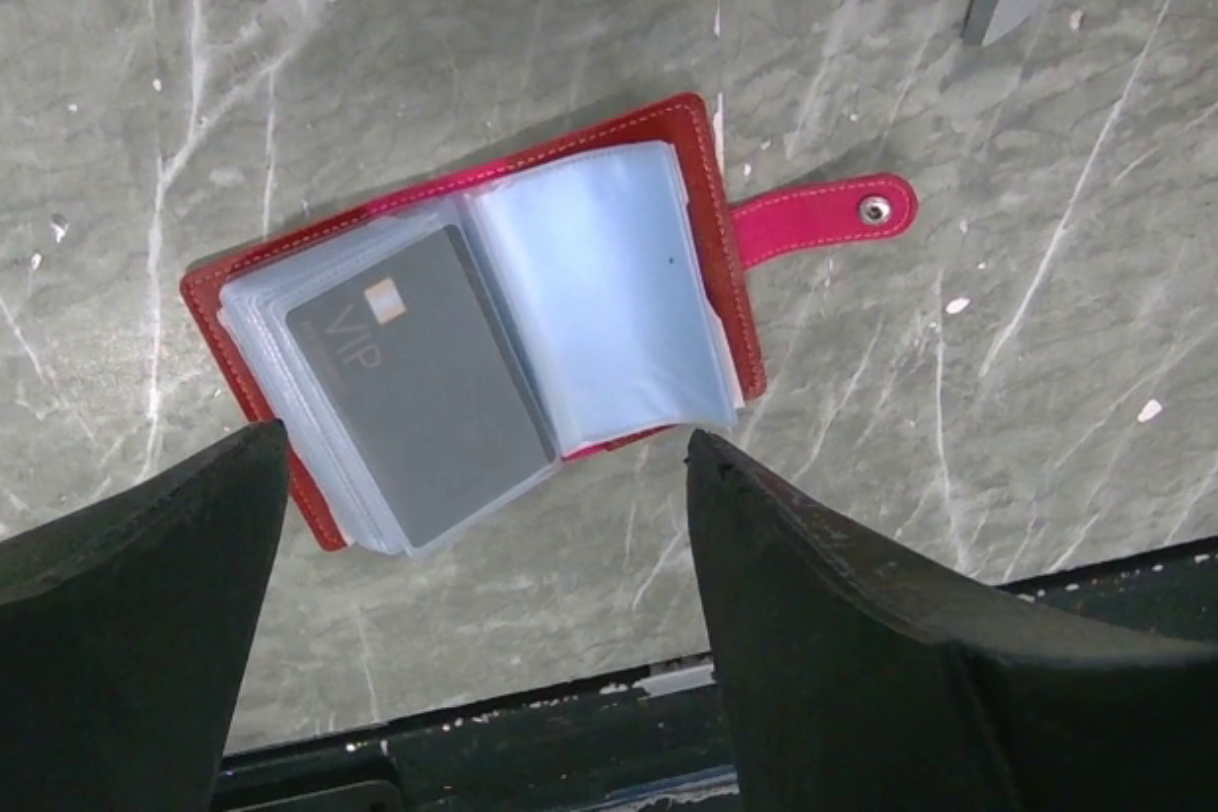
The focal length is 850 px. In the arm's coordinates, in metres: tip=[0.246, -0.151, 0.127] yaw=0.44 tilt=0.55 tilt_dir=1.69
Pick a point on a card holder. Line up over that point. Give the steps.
Card holder: at (862, 209)
Going straight down, the gripper lands at: (435, 285)
Gap right in the picture ~ 0.130 m
Gap up in the picture ~ 0.016 m
Picture right, in the arm's axes = (cos(yaw), sin(yaw)) = (cos(0.44), sin(0.44)) = (0.905, 0.426)
Picture up, in the arm's axes = (-sin(yaw), cos(yaw)) = (-0.426, 0.905)
Move = gap right * picture right + gap up * picture up = 0.130 * (0.905, 0.426) + 0.016 * (-0.426, 0.905) = (0.111, 0.070) m
New position = tip + move = (0.246, -0.151) + (0.111, 0.070) = (0.357, -0.081) m
Length of the move = sqrt(0.111**2 + 0.070**2) = 0.131 m
Already lined up (within 0.02 m)? 0.131 >= 0.02, so no
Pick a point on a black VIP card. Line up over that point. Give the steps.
Black VIP card: at (397, 334)
Going straight down, the gripper lands at: (435, 285)
Gap right in the picture ~ -0.012 m
Gap up in the picture ~ -0.013 m
Picture right, in the arm's axes = (cos(yaw), sin(yaw)) = (cos(0.44), sin(0.44)) = (0.905, 0.426)
Picture up, in the arm's axes = (-sin(yaw), cos(yaw)) = (-0.426, 0.905)
Move = gap right * picture right + gap up * picture up = -0.012 * (0.905, 0.426) + (-0.013) * (-0.426, 0.905) = (-0.005, -0.017) m
New position = tip + move = (0.246, -0.151) + (-0.005, -0.017) = (0.241, -0.168) m
Length of the move = sqrt((-0.005)**2 + (-0.017)**2) = 0.018 m
Already lined up (within 0.02 m)? 0.018 < 0.02, so yes
